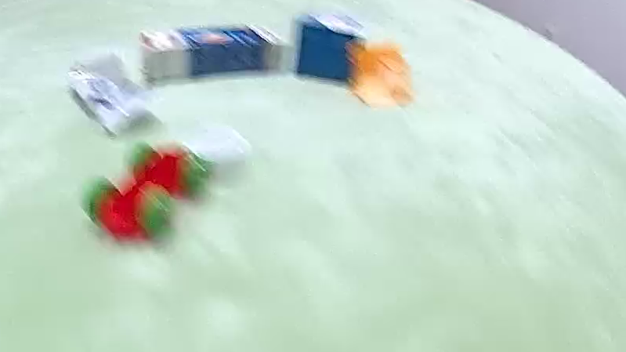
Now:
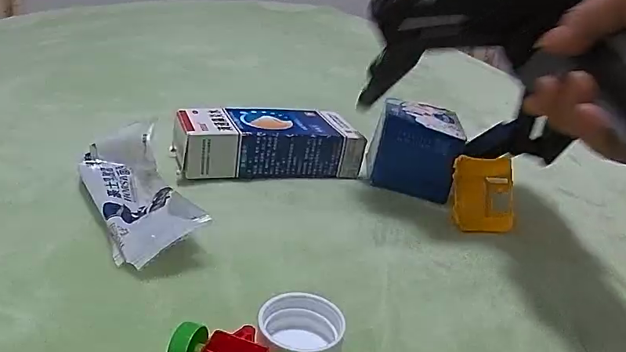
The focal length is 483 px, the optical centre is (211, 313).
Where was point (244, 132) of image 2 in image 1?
[193, 47]
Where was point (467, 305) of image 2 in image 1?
[351, 139]
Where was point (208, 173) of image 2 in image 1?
[168, 75]
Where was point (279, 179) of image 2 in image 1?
[222, 75]
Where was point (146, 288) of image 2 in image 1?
[120, 143]
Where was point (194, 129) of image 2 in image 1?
[155, 48]
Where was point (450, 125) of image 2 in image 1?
[353, 28]
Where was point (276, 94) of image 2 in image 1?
[223, 20]
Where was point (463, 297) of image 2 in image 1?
[349, 135]
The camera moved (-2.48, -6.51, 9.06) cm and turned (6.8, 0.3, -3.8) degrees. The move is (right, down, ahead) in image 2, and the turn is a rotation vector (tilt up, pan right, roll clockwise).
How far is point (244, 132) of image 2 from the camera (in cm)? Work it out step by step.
Match in image 1: (193, 47)
Lens distortion: too large to triangulate
Depth by eye ≈ 26.9 cm
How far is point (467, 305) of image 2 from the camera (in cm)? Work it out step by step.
Match in image 1: (351, 139)
Lens distortion: too large to triangulate
Depth by eye ≈ 19.7 cm
